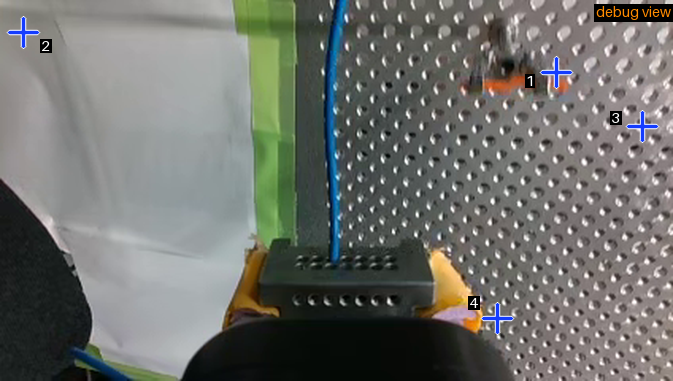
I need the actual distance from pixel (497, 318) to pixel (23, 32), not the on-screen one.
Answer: 51.8 cm
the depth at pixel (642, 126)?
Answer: 33.7 cm
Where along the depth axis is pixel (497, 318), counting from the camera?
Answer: 43.7 cm
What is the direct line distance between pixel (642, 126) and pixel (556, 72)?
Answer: 7.2 cm
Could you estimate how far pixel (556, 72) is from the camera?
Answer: 33.4 cm
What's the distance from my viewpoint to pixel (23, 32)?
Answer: 45.3 cm
